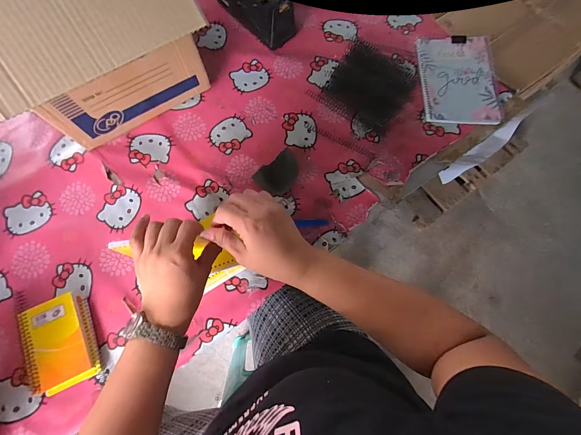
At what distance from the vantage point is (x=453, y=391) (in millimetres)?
240

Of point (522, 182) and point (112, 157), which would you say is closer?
point (112, 157)

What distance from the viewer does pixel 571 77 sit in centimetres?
136.7

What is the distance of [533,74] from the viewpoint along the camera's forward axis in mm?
723

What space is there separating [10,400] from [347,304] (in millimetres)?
543

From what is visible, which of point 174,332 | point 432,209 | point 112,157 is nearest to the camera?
point 174,332

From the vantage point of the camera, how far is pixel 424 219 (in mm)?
1212

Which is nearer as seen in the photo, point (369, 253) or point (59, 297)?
point (59, 297)

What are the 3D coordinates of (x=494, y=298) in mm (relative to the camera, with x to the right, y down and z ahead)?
(827, 329, 1144)

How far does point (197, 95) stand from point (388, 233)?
0.925 metres

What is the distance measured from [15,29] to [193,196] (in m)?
0.308

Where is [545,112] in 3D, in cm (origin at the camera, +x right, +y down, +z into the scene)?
(119.5, -49.2, 133.6)

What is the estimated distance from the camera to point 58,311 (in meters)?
0.454

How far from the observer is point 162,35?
0.336m

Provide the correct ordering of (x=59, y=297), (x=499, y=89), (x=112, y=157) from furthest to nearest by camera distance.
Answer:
(x=499, y=89) → (x=112, y=157) → (x=59, y=297)

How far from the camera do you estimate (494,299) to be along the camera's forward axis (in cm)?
114.3

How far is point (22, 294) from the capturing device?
473 mm

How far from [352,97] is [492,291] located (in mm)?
1042

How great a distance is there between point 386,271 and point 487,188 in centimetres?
74.1

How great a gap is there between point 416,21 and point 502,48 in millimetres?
265

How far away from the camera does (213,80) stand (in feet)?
2.013

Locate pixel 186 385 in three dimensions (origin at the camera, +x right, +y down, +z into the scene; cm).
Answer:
(-38.4, 61.9, 102.2)

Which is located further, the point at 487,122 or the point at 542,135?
the point at 542,135
